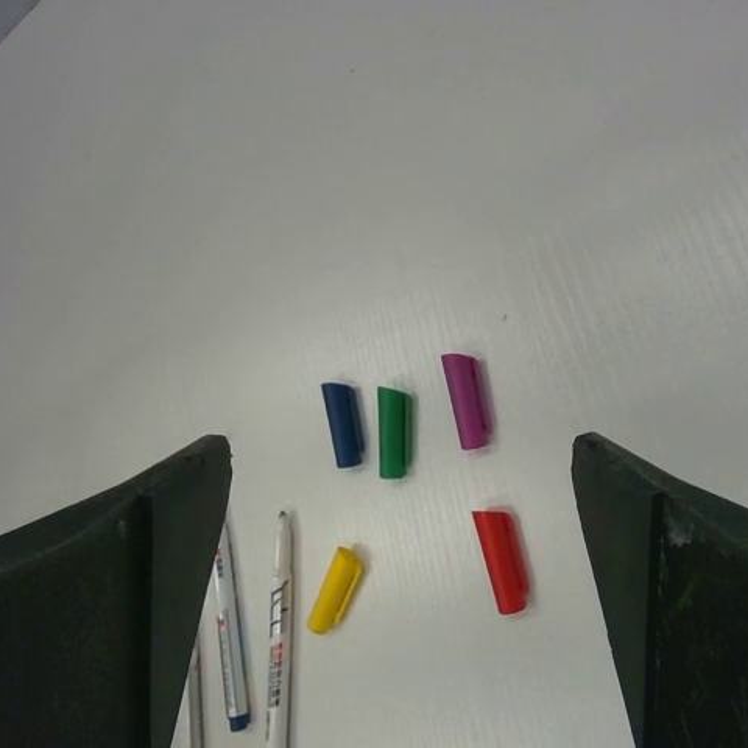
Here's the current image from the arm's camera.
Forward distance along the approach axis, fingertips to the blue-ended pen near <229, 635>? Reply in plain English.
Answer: Around 0.6 inches forward.
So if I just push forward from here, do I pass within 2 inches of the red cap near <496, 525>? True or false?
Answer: false
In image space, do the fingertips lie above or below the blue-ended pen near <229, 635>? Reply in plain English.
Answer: The fingertips appear above the blue-ended pen near <229, 635> in the photo.
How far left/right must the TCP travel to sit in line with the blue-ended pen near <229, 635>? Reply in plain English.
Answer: Close to 3.5 inches to the left.
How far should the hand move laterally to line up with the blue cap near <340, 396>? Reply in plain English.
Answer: About 1.2 inches to the left.
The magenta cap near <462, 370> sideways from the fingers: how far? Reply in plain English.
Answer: Looks like 1.0 inches to the right.
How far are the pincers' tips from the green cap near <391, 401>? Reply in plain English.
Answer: It's 5.0 inches.
